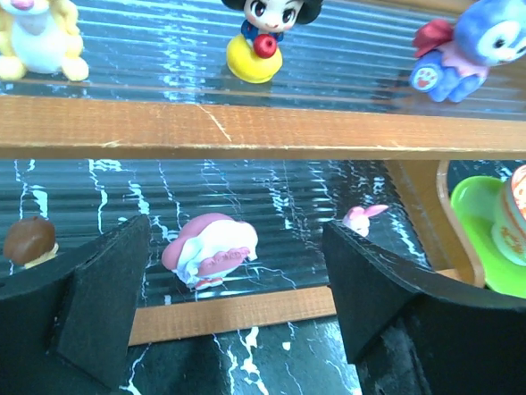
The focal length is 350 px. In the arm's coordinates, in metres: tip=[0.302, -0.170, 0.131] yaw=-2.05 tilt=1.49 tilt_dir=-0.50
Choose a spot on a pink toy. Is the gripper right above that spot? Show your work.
Pink toy: pixel (211, 251)
Spot straight below the gripper: (212, 276)
Gap right in the picture: about -0.003 m
Gap up in the picture: about 0.010 m
Picture right, in the arm's axes = (cos(yaw), sin(yaw)) = (cos(-2.05), sin(-2.05)) = (-0.461, -0.887)
Picture up, in the arm's axes = (-sin(yaw), cos(yaw)) = (0.887, -0.461)
Move = gap right * picture right + gap up * picture up = -0.003 * (-0.461, -0.887) + 0.010 * (0.887, -0.461) = (0.010, -0.002) m
New position = tip + move = (0.302, -0.170) + (0.010, -0.002) = (0.312, -0.172) m
Length of the move = sqrt(0.010^2 + (-0.002)^2) = 0.010 m
Lined up (within 0.02 m)? 0.010 < 0.02, so yes
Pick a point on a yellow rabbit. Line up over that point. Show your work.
Yellow rabbit: pixel (30, 21)
Spot straight below the gripper: (212, 276)
Gap right in the picture: about -0.080 m
Gap up in the picture: about 0.033 m
Picture right, in the arm's axes = (cos(yaw), sin(yaw)) = (cos(-2.05), sin(-2.05)) = (-0.461, -0.887)
Picture up, in the arm's axes = (-sin(yaw), cos(yaw)) = (0.887, -0.461)
Move = gap right * picture right + gap up * picture up = -0.080 * (-0.461, -0.887) + 0.033 * (0.887, -0.461) = (0.066, 0.056) m
New position = tip + move = (0.302, -0.170) + (0.066, 0.056) = (0.368, -0.114) m
Length of the move = sqrt(0.066^2 + 0.056^2) = 0.087 m
Lined up before moving (within 0.02 m)? 0.087 >= 0.02, so no
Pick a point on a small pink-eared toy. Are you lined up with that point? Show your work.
Small pink-eared toy: pixel (363, 219)
Spot straight below the gripper: (212, 276)
Gap right in the picture: about 0.106 m
Gap up in the picture: about 0.052 m
Picture right, in the arm's axes = (cos(yaw), sin(yaw)) = (cos(-2.05), sin(-2.05)) = (-0.461, -0.887)
Picture up, in the arm's axes = (-sin(yaw), cos(yaw)) = (0.887, -0.461)
Move = gap right * picture right + gap up * picture up = 0.106 * (-0.461, -0.887) + 0.052 * (0.887, -0.461) = (-0.003, -0.118) m
New position = tip + move = (0.302, -0.170) + (-0.003, -0.118) = (0.299, -0.288) m
Length of the move = sqrt((-0.003)^2 + (-0.118)^2) = 0.118 m
Lined up (within 0.02 m)? 0.118 >= 0.02, so no
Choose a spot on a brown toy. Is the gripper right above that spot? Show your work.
Brown toy: pixel (30, 239)
Spot straight below the gripper: (212, 276)
Gap right in the picture: about -0.095 m
Gap up in the picture: about 0.007 m
Picture right, in the arm's axes = (cos(yaw), sin(yaw)) = (cos(-2.05), sin(-2.05)) = (-0.461, -0.887)
Picture up, in the arm's axes = (-sin(yaw), cos(yaw)) = (0.887, -0.461)
Move = gap right * picture right + gap up * picture up = -0.095 * (-0.461, -0.887) + 0.007 * (0.887, -0.461) = (0.050, 0.081) m
New position = tip + move = (0.302, -0.170) + (0.050, 0.081) = (0.352, -0.089) m
Length of the move = sqrt(0.050^2 + 0.081^2) = 0.095 m
Lined up (within 0.02 m)? 0.095 >= 0.02, so no
